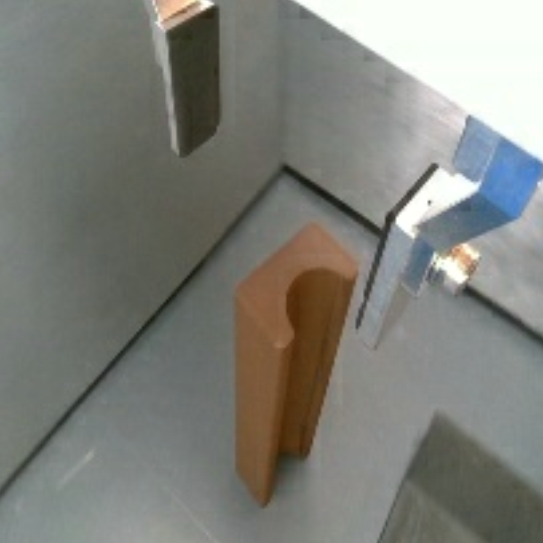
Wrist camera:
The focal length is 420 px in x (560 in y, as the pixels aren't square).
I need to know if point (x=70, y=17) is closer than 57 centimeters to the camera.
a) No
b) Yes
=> b
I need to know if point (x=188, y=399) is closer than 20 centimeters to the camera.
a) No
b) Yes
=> a
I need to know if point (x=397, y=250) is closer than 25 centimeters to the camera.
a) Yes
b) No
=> a
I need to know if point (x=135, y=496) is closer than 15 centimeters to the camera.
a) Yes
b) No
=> b
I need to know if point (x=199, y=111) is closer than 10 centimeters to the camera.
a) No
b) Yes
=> a
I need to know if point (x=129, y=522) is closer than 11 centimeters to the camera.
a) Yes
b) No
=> b
